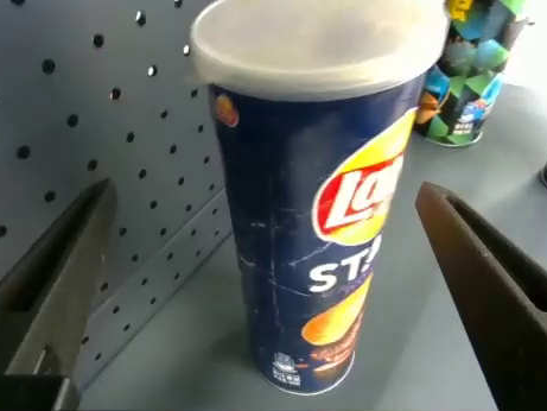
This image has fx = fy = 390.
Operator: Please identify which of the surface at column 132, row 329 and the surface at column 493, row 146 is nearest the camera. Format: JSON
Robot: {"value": "surface at column 132, row 329"}
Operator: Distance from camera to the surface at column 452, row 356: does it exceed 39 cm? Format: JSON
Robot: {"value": false}
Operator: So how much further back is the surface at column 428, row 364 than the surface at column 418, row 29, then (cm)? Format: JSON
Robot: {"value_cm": 13.8}
